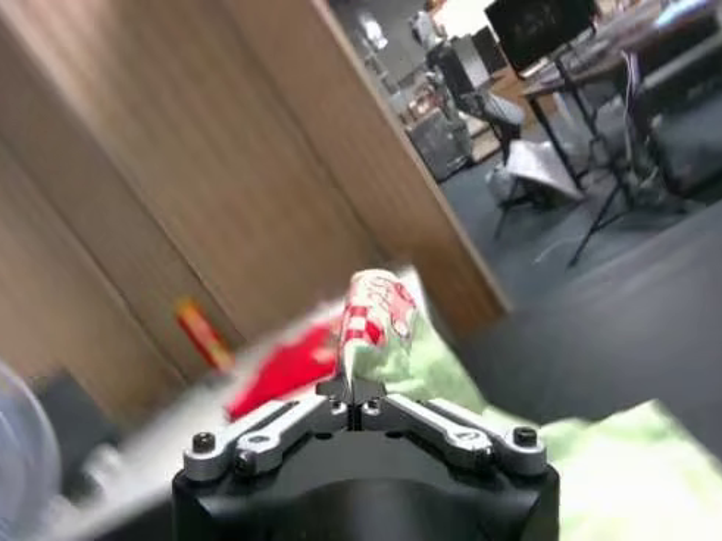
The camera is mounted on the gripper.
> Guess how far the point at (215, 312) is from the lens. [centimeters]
roughly 143.9cm
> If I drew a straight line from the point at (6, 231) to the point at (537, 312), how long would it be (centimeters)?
roughly 170.9cm
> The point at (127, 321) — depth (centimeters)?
roughly 171.8cm
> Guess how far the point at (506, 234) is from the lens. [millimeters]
roughly 3355mm
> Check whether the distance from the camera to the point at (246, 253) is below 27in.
no
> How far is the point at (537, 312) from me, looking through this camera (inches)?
roughly 23.7in
